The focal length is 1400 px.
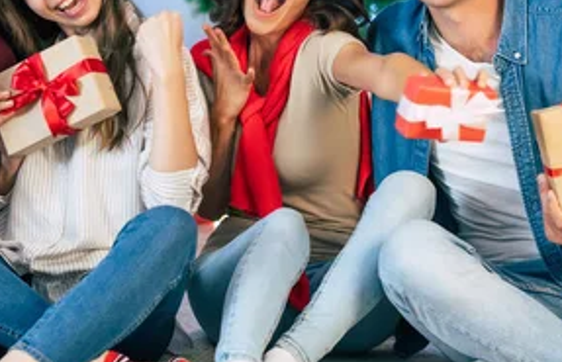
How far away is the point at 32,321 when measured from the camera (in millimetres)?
1851

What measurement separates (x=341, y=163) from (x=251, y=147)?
0.50ft

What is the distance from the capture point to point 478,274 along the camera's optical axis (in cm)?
184

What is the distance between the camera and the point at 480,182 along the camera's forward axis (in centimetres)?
207

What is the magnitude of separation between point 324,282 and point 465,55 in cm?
42

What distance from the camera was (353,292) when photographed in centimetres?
190

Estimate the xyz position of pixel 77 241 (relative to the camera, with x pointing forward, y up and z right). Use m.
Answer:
(2.00, -0.09, -0.29)

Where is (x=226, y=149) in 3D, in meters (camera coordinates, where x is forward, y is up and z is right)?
(2.15, 0.05, -0.08)

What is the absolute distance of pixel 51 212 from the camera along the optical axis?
79.8 inches

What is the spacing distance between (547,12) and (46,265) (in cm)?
81

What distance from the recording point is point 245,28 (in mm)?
2274

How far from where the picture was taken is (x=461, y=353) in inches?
75.7

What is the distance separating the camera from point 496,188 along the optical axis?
2.06m

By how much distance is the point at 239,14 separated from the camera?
228cm

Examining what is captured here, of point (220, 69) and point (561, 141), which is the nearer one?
point (561, 141)

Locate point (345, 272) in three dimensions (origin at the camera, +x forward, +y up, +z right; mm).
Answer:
(1909, -125, 87)

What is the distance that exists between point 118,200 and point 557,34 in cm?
68

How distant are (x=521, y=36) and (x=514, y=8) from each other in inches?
1.7

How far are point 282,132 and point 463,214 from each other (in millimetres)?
298

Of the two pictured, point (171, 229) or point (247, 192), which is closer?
point (171, 229)
